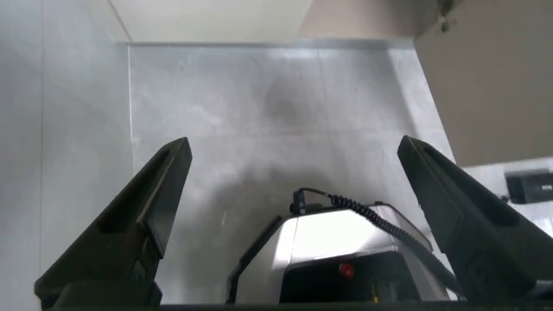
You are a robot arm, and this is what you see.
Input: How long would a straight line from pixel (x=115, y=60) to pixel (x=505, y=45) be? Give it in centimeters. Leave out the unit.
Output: 85.0
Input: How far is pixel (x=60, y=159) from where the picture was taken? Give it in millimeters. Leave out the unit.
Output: 395
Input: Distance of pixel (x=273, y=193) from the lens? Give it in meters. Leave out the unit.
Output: 0.776
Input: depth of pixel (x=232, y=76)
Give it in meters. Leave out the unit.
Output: 0.795
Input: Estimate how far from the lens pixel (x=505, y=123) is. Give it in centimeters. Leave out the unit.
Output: 62.7
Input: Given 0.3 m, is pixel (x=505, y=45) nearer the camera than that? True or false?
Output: false
